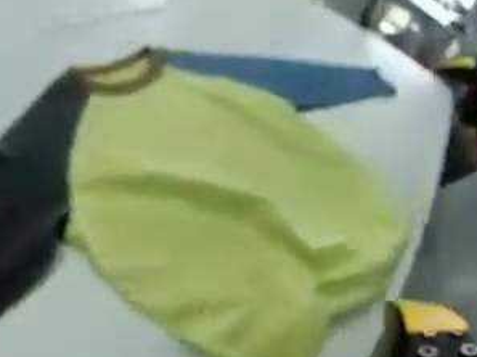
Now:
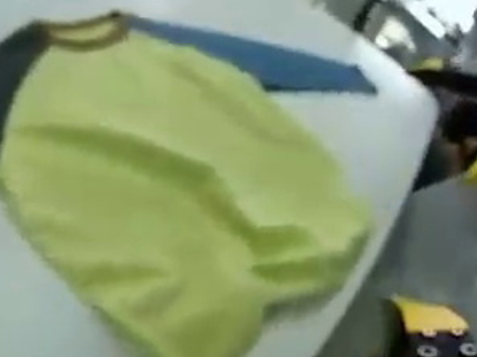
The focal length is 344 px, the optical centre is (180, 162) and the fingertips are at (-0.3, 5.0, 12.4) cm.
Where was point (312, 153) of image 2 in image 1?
[348, 169]
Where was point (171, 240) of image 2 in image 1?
[236, 270]
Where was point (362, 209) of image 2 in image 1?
[398, 217]
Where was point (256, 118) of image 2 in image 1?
[294, 141]
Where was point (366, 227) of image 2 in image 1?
[405, 234]
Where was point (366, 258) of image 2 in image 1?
[406, 260]
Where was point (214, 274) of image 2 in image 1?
[279, 295]
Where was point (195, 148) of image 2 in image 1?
[245, 180]
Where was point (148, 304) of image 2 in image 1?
[228, 331]
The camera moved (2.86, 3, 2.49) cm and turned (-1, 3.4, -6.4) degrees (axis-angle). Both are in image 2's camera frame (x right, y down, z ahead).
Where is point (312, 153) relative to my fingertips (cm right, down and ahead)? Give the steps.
In image 1: (348, 169)
Lens distortion: too large to triangulate
Depth ~ 33.2 cm
Right of the camera ~ 13.4 cm
Down from the camera ~ -0.9 cm
Offset = (right, down, depth) - fingertips = (13.4, -0.9, 33.2) - (-0.3, 5.0, 12.4) = (13.7, -5.9, 20.8) cm
Would the fingertips close on that exact spot? no
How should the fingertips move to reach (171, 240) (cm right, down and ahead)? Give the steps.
In image 1: (236, 270)
Lens distortion: too large to triangulate
Depth ~ 23.8 cm
Right of the camera = (x - centre x) * depth / focal length = (171 - 180) * 23.8 / 344 = -0.6 cm
Down from the camera = (y - centre y) * depth / focal length = (240 - 162) * 23.8 / 344 = 5.4 cm
Offset = (right, down, depth) - fingertips = (-0.6, 5.4, 23.8) - (-0.3, 5.0, 12.4) = (-0.3, 0.4, 11.4) cm
Would the fingertips close on that exact spot? no
